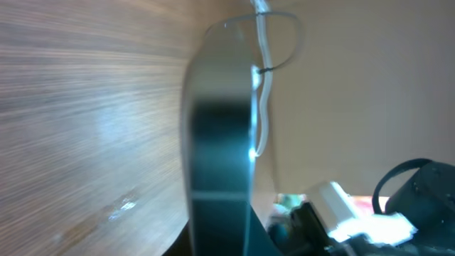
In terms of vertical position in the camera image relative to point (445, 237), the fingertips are further up.
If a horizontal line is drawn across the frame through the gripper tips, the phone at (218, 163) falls above it.
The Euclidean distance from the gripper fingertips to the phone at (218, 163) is 2.0 in.
